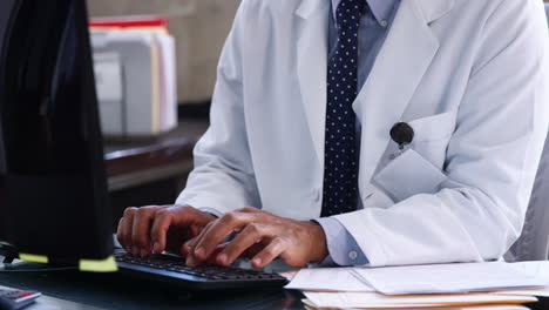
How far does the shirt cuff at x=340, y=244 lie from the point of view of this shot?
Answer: 193.5 centimetres from the camera.
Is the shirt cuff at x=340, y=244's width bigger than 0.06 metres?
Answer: Yes
